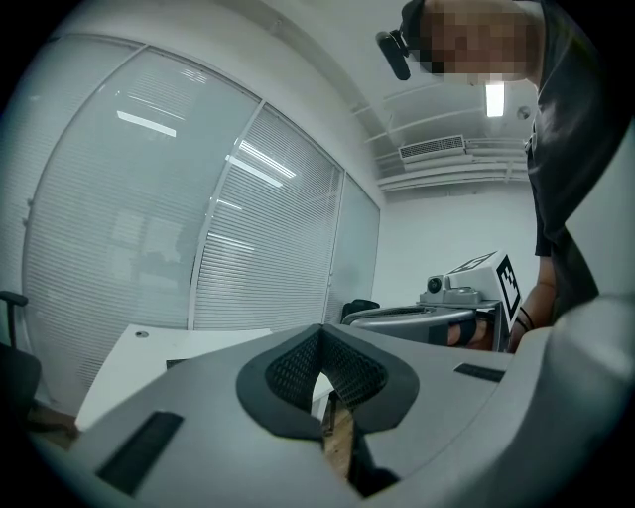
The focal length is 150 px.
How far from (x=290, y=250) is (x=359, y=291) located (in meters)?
1.117

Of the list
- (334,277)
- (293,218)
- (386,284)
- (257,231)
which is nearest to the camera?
(257,231)

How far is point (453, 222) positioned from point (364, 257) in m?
1.369

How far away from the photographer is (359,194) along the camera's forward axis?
1695mm

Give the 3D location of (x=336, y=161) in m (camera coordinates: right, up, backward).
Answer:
(0.184, 0.927, -1.342)

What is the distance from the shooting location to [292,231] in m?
1.054

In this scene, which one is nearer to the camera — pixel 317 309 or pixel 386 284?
pixel 317 309

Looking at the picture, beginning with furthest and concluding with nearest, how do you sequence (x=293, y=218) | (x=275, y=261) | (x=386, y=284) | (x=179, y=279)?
1. (x=386, y=284)
2. (x=293, y=218)
3. (x=275, y=261)
4. (x=179, y=279)

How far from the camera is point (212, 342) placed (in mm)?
558

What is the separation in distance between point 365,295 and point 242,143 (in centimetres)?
200.0

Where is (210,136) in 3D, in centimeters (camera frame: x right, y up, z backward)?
(-59.6, 65.6, -59.4)

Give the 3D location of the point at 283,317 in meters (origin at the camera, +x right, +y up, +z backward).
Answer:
(-0.252, -0.458, -1.013)

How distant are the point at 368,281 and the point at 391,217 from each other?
1038 mm

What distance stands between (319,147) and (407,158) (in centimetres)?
120.3

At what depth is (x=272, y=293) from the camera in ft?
3.120

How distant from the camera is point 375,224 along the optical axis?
6.681 feet

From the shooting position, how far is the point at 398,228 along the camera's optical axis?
2023 millimetres

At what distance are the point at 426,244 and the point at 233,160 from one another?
2.255 m

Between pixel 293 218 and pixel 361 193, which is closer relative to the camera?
pixel 293 218

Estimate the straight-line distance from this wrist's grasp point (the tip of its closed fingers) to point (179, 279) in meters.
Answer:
0.825

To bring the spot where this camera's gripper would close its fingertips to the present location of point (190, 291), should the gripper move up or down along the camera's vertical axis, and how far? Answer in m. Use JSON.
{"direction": "down", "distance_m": 0.128}

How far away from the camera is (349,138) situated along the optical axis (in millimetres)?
1502

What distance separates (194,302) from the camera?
0.604 meters

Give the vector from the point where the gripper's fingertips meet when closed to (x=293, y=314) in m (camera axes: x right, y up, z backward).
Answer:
(-0.197, -0.397, -0.966)

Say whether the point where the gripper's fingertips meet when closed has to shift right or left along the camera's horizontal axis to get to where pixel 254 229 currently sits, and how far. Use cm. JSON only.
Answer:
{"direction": "left", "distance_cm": 39.2}

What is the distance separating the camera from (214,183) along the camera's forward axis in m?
0.662

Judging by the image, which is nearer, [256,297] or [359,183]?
[256,297]
